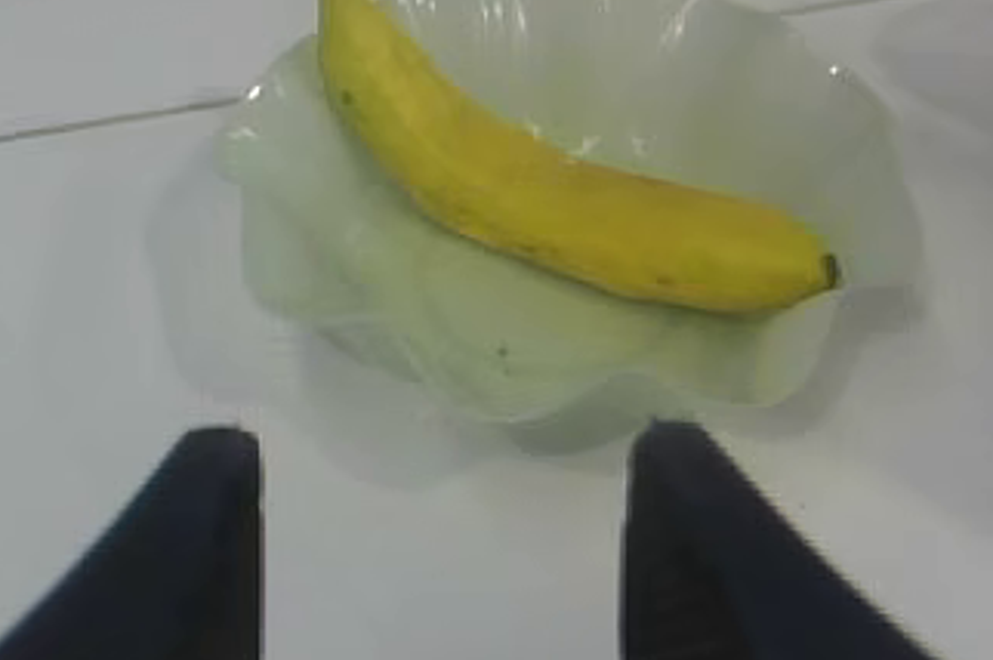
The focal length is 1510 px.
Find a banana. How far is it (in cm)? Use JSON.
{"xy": [627, 232], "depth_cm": 48.2}
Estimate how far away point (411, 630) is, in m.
0.410
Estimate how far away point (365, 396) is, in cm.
47.7
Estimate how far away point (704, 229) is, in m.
0.472
